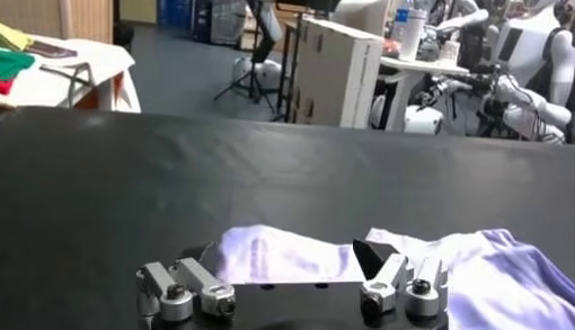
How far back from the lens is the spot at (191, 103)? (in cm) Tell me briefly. The distance from the camera to the spot at (191, 103) is 324 centimeters.
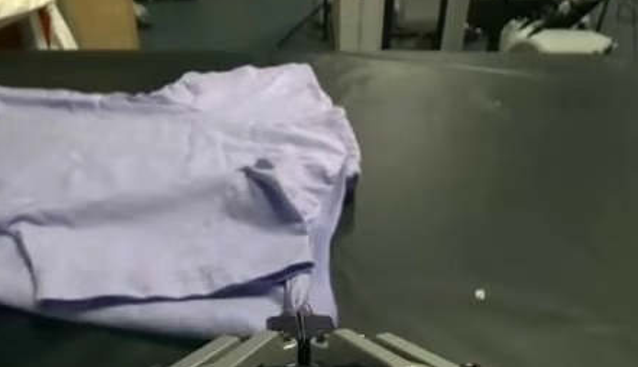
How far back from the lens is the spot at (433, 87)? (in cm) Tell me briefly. The distance from the camera to the spot at (433, 87) is 53 centimeters.
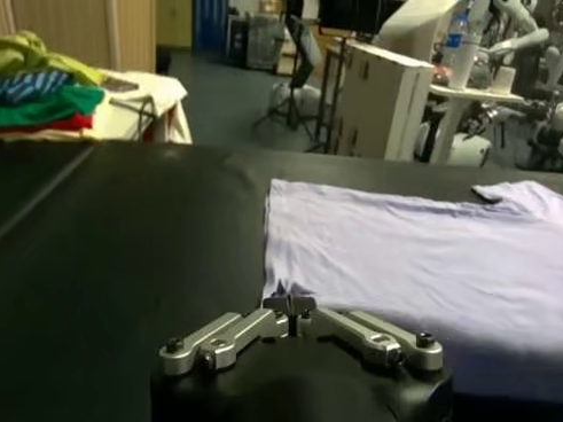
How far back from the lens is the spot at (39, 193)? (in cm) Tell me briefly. The distance from the camera to the spot at (39, 193) is 46 centimeters.
